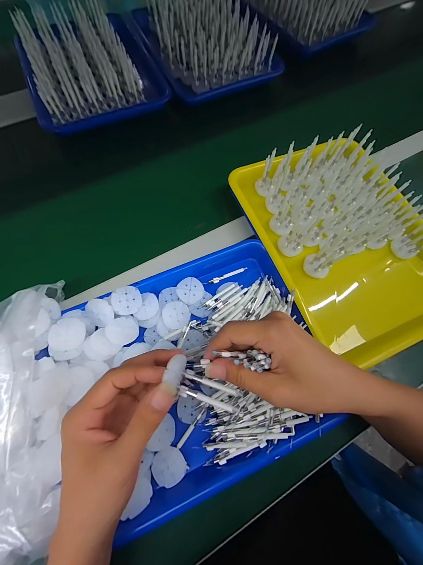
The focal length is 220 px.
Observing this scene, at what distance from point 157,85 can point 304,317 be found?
1.790 ft

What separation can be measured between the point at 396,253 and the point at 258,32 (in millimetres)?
530

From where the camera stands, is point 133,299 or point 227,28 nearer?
point 133,299

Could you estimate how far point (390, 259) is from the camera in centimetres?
35.6

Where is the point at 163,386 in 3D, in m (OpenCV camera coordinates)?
(-0.037, 0.079, 0.167)

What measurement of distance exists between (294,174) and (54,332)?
1.331 feet

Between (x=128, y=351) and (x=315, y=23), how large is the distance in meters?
0.793

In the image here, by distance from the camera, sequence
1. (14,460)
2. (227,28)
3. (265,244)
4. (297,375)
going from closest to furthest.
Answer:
(297,375), (14,460), (265,244), (227,28)

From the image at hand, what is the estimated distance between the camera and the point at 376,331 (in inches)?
19.34

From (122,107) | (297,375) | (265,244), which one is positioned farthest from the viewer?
(122,107)

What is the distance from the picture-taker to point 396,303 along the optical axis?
1.355 ft

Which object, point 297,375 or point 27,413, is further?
point 27,413

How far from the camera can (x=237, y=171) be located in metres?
0.349

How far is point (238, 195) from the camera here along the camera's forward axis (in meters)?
0.340

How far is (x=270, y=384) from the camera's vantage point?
169mm

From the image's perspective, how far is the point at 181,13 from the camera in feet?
1.521

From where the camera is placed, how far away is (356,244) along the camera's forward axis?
1.098ft

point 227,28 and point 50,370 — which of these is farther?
point 227,28

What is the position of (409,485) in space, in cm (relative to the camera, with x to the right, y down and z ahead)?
(21.0, 21.5, 23.3)

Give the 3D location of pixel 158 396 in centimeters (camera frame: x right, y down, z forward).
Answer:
(-4.0, 8.6, 16.5)

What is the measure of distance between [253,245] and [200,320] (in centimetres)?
13.1

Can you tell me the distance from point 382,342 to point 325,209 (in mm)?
349

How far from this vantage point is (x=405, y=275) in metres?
0.378
